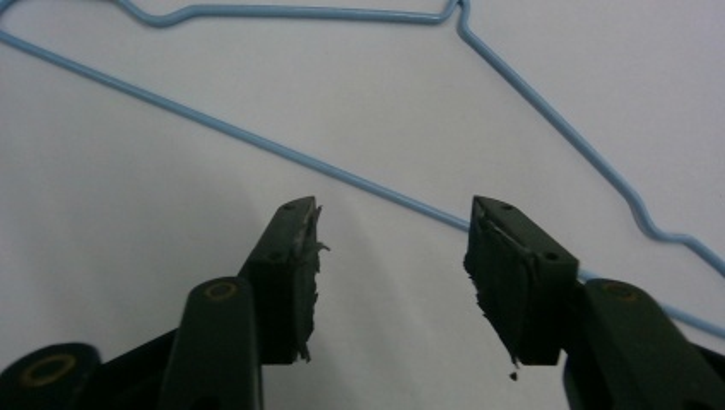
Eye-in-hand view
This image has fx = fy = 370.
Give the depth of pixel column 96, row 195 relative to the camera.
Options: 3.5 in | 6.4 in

6.4 in

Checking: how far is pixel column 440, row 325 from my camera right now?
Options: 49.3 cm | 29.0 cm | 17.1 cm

17.1 cm

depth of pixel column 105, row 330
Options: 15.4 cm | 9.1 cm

15.4 cm

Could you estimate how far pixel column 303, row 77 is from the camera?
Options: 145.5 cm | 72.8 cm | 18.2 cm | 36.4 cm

18.2 cm

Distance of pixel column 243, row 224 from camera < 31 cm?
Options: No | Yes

Yes

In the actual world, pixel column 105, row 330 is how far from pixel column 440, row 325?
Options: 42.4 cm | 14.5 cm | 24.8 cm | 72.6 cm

14.5 cm

